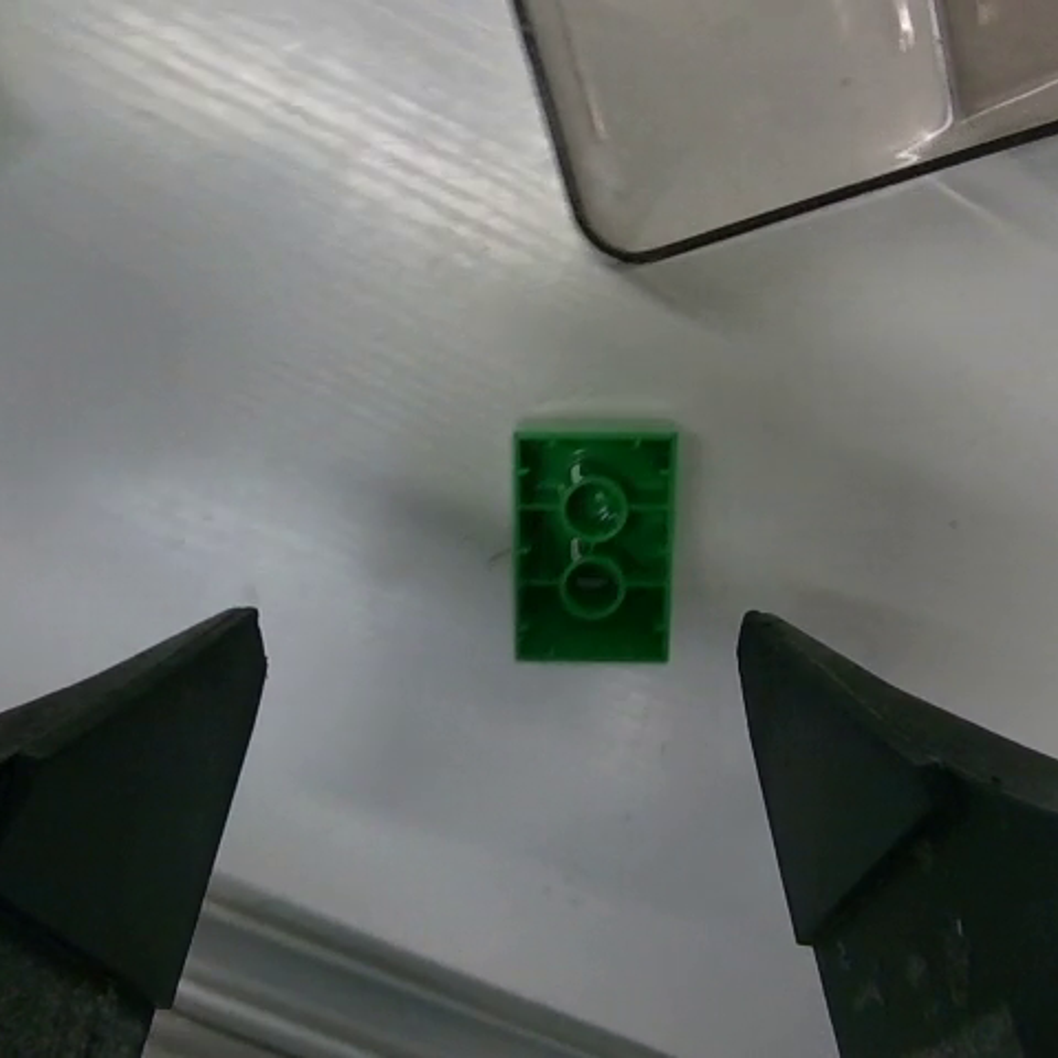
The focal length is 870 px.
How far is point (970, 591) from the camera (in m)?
0.191
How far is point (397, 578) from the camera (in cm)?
19.7
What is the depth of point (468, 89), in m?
0.169
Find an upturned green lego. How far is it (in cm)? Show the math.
Pixel: (594, 543)
Opposite edges: (596, 426), (596, 662)
Size in the image = 662 - 426 = 236 px
Actual size ≈ 4.8 cm
Distance = focal length × actual size / size in the image = 870 × 4.8 / 236 = 17.7 cm
